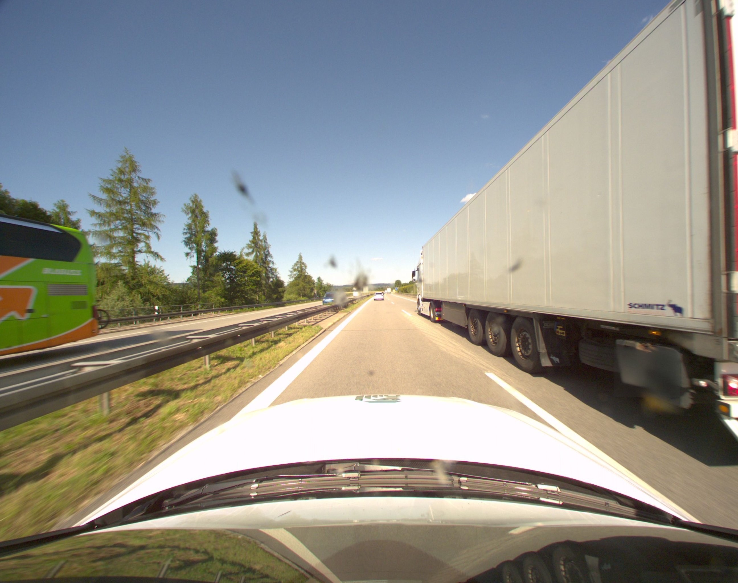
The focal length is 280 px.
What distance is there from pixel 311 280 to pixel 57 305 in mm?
64060

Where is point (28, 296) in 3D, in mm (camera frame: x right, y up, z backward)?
(-9425, -178, -7520)

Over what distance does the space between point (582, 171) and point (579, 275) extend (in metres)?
1.30

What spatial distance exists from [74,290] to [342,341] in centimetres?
861

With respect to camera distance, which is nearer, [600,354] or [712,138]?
[712,138]

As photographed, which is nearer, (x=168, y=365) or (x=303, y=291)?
(x=168, y=365)

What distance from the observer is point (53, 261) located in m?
8.17

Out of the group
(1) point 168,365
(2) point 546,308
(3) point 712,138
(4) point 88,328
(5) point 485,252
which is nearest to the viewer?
(3) point 712,138

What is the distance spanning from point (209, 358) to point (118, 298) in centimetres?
776

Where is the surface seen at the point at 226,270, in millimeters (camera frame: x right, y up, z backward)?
(-18552, 2386, -34639)

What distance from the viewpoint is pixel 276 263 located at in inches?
1963

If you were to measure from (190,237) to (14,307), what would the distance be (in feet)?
87.2

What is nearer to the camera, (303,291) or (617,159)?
(617,159)

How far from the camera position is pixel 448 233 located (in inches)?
390

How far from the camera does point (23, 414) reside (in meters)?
2.37

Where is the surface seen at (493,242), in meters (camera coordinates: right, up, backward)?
(2.64, 1.04, -6.11)

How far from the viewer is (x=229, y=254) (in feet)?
118

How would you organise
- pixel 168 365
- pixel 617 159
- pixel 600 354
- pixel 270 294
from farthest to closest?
pixel 270 294 → pixel 168 365 → pixel 600 354 → pixel 617 159

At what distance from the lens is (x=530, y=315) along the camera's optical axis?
4.77m

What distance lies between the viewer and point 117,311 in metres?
10.1

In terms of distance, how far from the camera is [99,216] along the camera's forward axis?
880 inches

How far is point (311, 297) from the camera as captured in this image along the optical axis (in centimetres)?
7645

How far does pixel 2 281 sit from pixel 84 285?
1.98 metres
